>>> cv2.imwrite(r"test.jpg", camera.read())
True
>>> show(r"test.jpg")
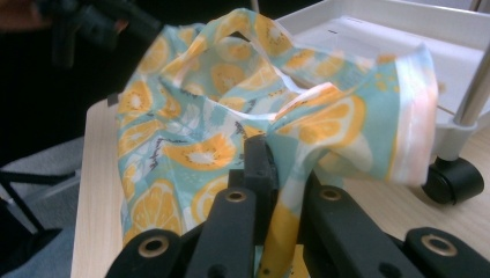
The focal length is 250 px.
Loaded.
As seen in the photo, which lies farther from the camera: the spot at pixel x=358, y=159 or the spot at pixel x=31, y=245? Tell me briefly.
The spot at pixel x=31, y=245 is deeper.
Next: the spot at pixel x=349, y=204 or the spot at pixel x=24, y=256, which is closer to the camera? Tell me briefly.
The spot at pixel x=349, y=204 is closer.
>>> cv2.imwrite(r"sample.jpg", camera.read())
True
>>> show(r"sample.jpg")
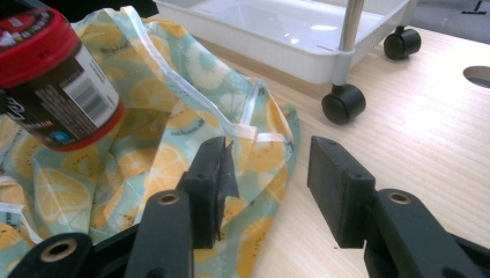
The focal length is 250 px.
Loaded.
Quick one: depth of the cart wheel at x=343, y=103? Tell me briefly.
The camera is 9.5 inches from the cart wheel at x=343, y=103.
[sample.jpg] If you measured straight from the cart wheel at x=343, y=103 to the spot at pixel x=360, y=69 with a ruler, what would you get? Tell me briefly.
That's roughly 4.6 inches.
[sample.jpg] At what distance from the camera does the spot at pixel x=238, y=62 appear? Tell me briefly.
Close to 14.4 inches.
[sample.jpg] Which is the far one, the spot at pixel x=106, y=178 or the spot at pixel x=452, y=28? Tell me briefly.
Farther: the spot at pixel x=452, y=28
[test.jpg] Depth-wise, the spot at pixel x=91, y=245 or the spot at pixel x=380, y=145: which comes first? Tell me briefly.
The spot at pixel x=380, y=145 is closest.
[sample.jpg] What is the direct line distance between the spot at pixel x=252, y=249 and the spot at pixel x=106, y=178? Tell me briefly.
They're about 5.3 inches apart.
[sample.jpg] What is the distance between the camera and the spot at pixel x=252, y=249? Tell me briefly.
Approximately 6.4 inches.
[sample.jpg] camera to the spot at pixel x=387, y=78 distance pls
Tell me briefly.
Depth: 12.2 inches.
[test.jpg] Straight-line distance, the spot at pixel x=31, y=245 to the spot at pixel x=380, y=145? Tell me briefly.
The distance is about 20.6 inches.
